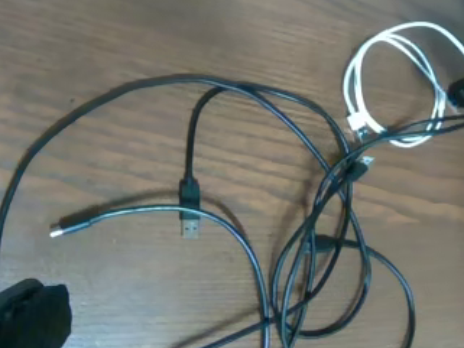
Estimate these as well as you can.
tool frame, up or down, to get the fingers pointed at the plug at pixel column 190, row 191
down
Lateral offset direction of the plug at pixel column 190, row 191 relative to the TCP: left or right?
left
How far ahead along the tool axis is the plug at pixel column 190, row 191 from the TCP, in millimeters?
230
